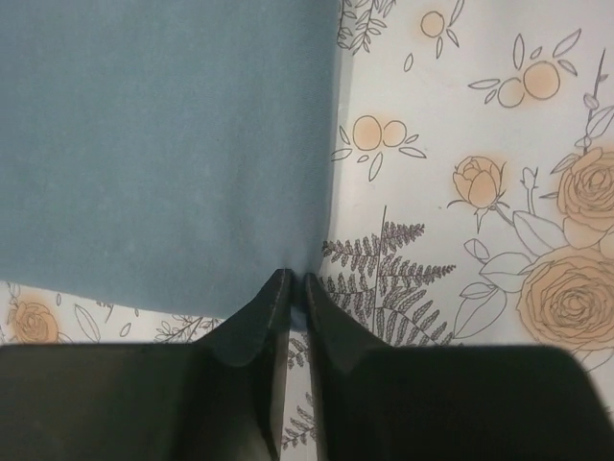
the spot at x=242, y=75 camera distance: 14.3 cm
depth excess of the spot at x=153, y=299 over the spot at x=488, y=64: 3.9 cm
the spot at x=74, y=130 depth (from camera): 16.2 cm
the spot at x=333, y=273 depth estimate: 15.1 cm
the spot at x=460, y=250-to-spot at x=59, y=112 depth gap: 2.2 cm
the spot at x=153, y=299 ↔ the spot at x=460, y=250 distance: 13.1 cm
